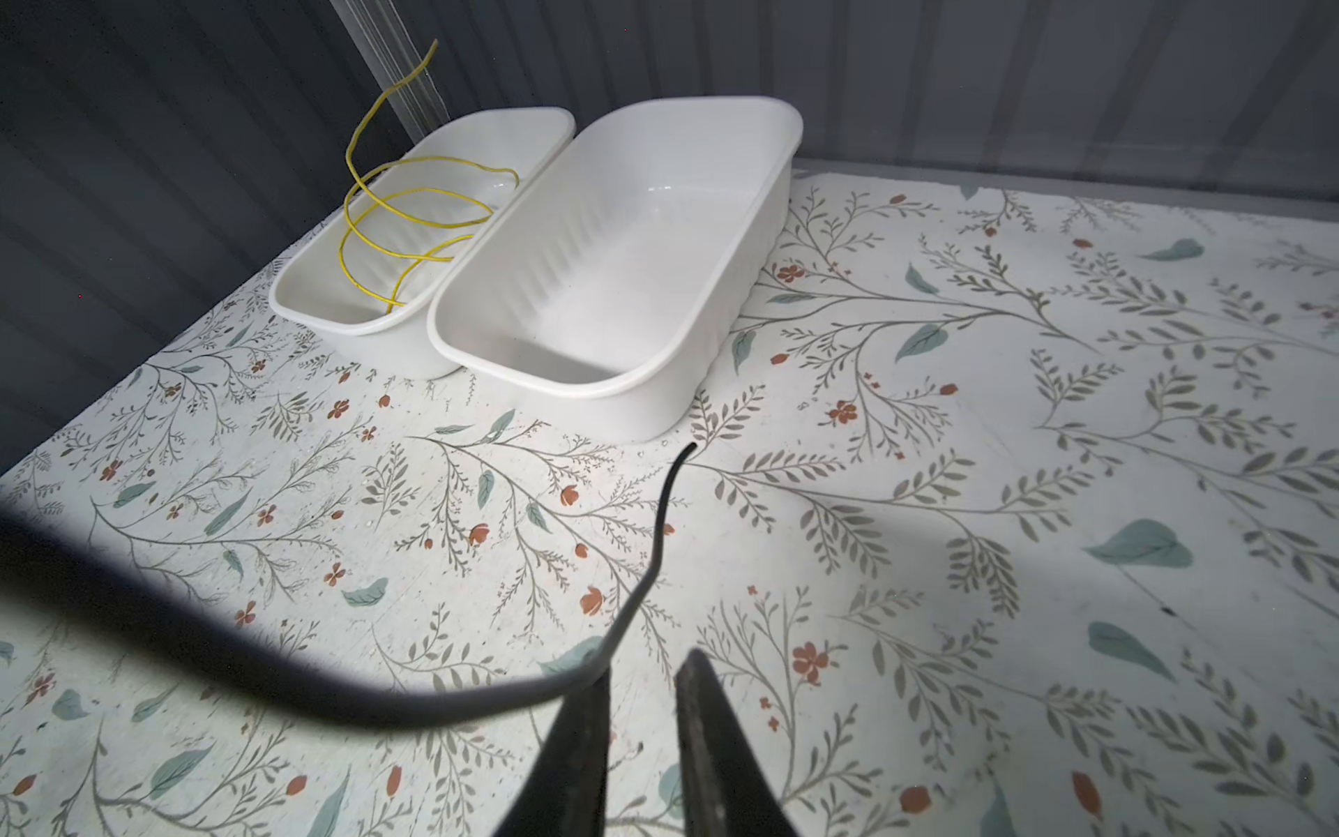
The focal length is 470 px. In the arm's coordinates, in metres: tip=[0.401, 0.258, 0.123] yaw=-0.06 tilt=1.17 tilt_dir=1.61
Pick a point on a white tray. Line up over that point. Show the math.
White tray: at (588, 303)
Where the gripper would land: (707, 744)
Offset right in the picture ≈ -0.061 m
Offset up in the picture ≈ 0.248 m
Picture right, in the arm's axes = (cos(yaw), sin(yaw)) = (cos(-0.06), sin(-0.06)) = (0.998, -0.060)
Picture up, in the arm's axes = (-sin(yaw), cos(yaw)) = (0.060, 0.998)
Move = offset right × picture right + offset up × picture up = -0.061 × (0.998, -0.060) + 0.248 × (0.060, 0.998) = (-0.046, 0.251) m
New position = tip + move = (0.401, 0.258) + (-0.046, 0.251) = (0.355, 0.509) m
Length of the move = √((-0.046)² + 0.251²) = 0.255 m
Lined up already (within 0.02 m)? 0.255 ≥ 0.02, so no
